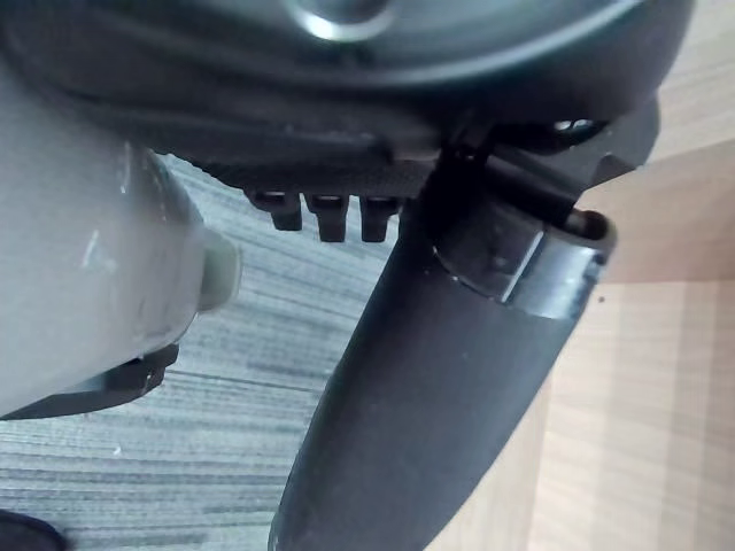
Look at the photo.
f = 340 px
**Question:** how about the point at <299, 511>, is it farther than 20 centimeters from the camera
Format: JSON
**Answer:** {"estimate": false}

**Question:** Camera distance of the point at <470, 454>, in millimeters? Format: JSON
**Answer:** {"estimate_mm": 57}

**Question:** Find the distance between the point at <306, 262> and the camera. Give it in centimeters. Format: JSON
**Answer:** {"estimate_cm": 51.2}

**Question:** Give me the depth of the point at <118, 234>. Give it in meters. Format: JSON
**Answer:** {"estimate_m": 0.080}

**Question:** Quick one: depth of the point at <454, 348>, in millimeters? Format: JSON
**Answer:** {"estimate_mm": 52}

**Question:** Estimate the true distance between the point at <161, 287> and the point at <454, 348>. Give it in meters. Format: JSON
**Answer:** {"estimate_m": 0.094}

